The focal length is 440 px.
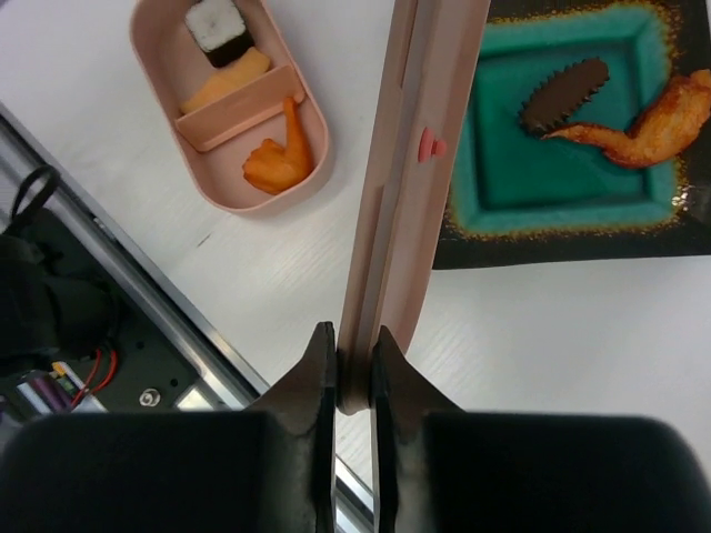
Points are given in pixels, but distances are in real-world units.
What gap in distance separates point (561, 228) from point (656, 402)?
142 millimetres

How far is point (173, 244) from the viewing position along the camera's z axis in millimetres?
349

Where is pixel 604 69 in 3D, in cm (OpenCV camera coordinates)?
(17.0, -14.0, 29.8)

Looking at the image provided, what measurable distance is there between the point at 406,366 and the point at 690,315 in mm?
309

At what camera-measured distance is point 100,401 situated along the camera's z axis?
339 millimetres

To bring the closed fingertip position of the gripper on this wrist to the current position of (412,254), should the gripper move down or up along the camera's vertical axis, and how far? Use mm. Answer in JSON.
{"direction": "up", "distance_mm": 25}

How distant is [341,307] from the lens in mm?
333

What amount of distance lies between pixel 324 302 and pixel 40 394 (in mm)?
246

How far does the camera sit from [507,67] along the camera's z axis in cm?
32.3

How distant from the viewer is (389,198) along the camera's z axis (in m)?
0.106

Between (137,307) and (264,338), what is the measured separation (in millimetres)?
106

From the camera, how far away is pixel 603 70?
29.8cm

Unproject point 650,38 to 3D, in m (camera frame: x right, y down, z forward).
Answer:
(0.210, -0.168, 0.310)

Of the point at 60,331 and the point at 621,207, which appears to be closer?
the point at 60,331

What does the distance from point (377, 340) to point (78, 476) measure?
9.3cm

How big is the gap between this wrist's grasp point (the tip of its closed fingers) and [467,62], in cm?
10.0

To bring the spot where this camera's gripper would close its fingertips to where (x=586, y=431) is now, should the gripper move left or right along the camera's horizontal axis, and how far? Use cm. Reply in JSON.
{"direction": "right", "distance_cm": 1.9}

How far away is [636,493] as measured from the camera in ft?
0.097

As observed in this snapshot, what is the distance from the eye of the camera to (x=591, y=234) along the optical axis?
301 millimetres

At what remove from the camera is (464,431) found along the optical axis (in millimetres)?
34

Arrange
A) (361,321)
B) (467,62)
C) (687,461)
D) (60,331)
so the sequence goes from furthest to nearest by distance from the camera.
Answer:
(60,331) > (467,62) > (361,321) > (687,461)

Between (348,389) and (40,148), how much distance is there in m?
0.391

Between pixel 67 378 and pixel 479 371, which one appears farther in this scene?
pixel 67 378

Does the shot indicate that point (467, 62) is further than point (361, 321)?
Yes

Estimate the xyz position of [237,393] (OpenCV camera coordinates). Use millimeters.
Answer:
(-95, 95, 336)

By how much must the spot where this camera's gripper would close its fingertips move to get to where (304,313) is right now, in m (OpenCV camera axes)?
(-0.041, 0.013, 0.186)

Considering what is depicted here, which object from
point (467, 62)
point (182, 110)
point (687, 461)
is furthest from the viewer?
point (182, 110)
